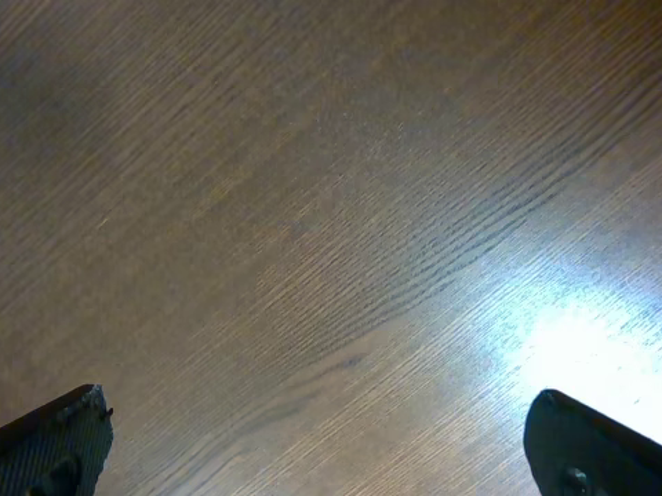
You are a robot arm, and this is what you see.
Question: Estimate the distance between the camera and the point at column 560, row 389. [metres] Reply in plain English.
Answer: The estimated depth of the point at column 560, row 389 from the camera is 0.31 m.

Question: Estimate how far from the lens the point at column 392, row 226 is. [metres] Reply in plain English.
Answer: The distance from the camera to the point at column 392, row 226 comes out to 0.28 m.

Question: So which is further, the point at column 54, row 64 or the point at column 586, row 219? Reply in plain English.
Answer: Given the point at column 54, row 64 and the point at column 586, row 219, the farther one from the lens is the point at column 586, row 219.

